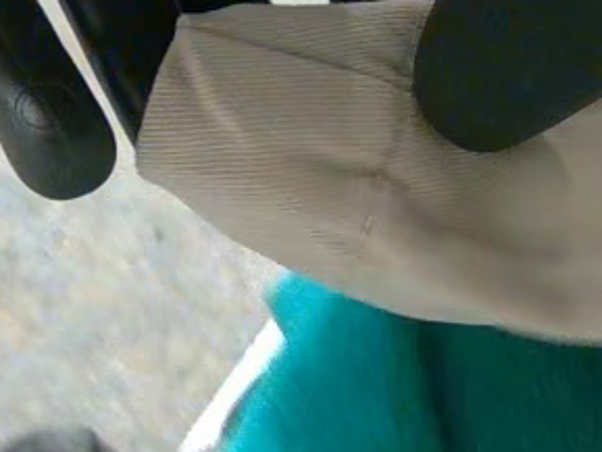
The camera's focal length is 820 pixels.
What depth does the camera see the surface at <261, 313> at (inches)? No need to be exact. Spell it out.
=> twenty-three inches
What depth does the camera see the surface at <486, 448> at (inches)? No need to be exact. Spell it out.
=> seven inches
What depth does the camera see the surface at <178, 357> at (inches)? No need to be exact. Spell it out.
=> twenty-two inches
